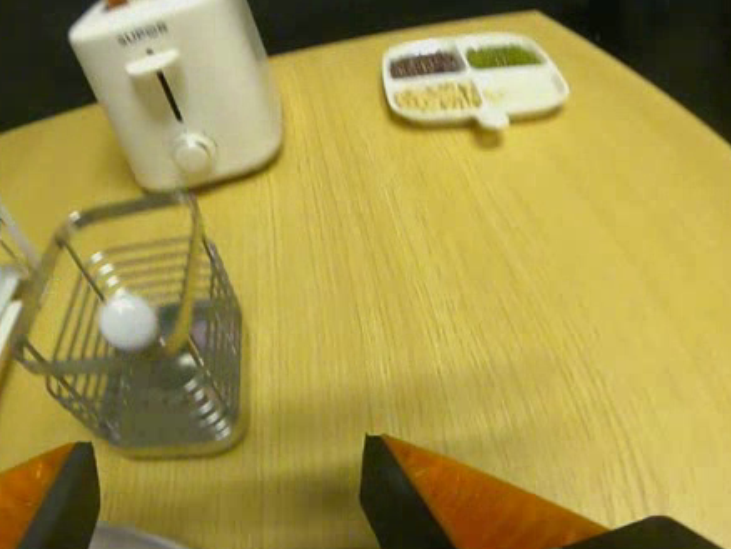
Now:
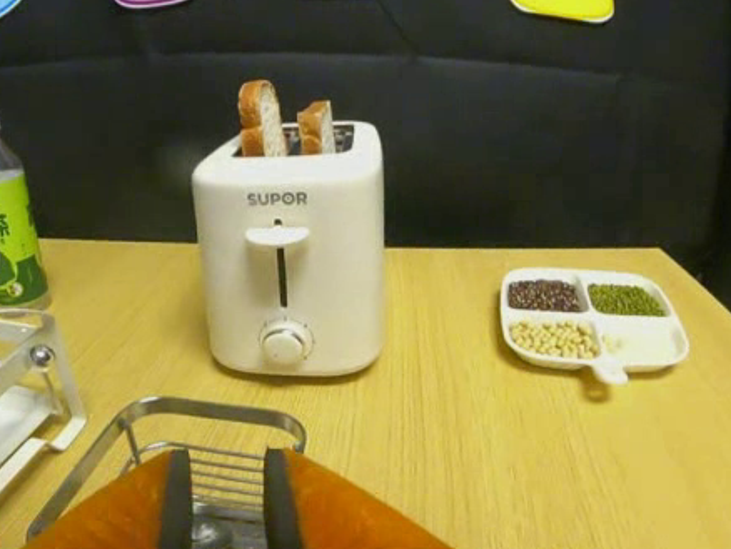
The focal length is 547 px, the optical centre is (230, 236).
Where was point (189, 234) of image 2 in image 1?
[88, 91]
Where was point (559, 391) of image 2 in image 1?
[452, 143]
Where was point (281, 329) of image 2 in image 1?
[184, 141]
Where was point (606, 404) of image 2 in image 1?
[499, 149]
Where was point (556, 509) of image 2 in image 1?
[470, 249]
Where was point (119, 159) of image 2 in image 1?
[14, 53]
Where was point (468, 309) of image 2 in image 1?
[355, 90]
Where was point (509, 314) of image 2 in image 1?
[393, 85]
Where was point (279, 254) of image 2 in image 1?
[160, 78]
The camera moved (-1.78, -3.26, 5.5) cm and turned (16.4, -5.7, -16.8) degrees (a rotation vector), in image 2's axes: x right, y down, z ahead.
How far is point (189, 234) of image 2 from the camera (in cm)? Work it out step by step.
Match in image 1: (88, 91)
Lens distortion: too large to triangulate
Depth: about 70.8 cm
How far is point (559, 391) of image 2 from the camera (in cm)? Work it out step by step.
Match in image 1: (452, 143)
Lens distortion: too large to triangulate
Depth: about 30.5 cm
